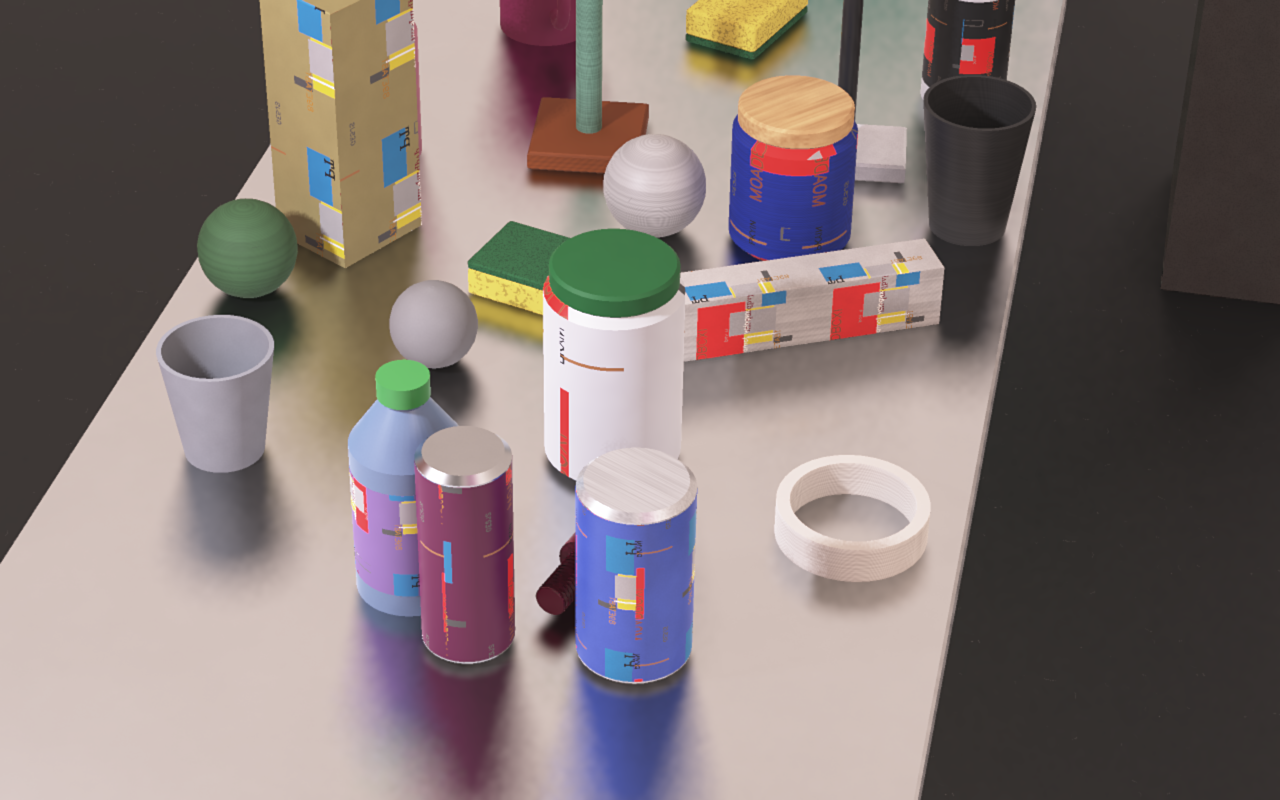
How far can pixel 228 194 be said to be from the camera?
335.5cm

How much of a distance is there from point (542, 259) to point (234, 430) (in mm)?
275

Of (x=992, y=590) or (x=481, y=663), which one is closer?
(x=481, y=663)

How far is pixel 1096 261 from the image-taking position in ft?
10.690

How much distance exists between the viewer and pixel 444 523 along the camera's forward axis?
4.750 ft

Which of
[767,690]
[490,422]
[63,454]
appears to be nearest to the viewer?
[767,690]

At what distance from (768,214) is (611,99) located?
25.8 cm

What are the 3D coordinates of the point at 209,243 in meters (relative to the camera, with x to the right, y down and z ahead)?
(-0.285, -0.103, 1.770)

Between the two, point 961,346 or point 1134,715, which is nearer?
point 961,346

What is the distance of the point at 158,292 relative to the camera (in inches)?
124.99

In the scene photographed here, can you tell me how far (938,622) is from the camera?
1545 mm

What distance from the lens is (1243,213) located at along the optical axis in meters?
3.122

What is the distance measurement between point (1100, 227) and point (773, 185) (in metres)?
1.590

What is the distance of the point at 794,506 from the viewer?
63.85 inches

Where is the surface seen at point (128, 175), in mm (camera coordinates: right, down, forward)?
(-647, -284, 3389)

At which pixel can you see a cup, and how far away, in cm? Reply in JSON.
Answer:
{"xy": [974, 155], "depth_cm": 181.9}

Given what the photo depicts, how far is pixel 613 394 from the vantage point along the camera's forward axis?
1594 millimetres

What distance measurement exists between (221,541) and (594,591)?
0.855 feet
